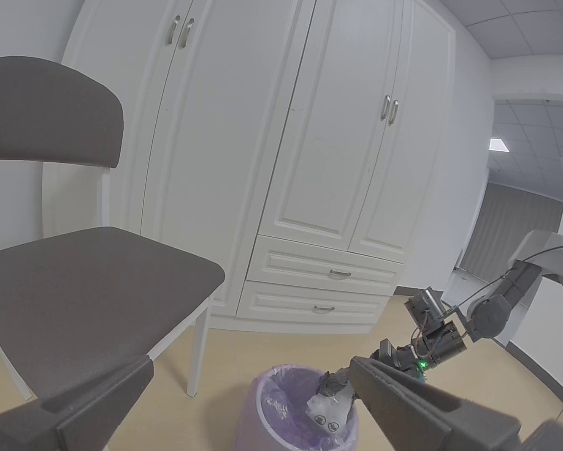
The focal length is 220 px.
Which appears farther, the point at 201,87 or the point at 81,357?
the point at 201,87

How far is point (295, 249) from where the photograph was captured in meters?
0.833

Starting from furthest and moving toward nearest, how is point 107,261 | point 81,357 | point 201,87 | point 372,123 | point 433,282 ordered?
point 433,282 → point 372,123 → point 201,87 → point 107,261 → point 81,357

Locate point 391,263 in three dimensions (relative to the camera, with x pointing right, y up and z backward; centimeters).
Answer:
(53.9, -17.3, -102.0)

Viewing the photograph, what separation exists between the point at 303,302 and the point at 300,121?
2.323ft

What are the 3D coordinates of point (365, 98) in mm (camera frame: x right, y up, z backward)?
(326, 482, -771)

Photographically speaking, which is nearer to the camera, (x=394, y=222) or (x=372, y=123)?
(x=372, y=123)

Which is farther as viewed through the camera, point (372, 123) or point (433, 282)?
point (433, 282)

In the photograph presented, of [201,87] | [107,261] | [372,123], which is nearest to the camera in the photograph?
[107,261]

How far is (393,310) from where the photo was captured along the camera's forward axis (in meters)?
1.568

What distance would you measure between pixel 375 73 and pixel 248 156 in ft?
2.007

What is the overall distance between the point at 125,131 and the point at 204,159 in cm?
26.9

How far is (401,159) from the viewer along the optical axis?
88.7 centimetres

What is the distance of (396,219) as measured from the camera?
961 millimetres

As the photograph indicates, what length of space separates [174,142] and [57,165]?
0.419 m

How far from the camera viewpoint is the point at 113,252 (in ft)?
1.122

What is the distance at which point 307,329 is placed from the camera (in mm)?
978

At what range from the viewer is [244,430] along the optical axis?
0.324 m

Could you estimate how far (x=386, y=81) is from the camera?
0.778 m

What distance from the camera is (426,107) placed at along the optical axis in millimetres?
866

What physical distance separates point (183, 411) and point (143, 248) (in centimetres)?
46.8

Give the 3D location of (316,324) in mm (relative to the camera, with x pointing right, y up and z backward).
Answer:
(178, -465, -985)

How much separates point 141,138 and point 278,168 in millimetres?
450
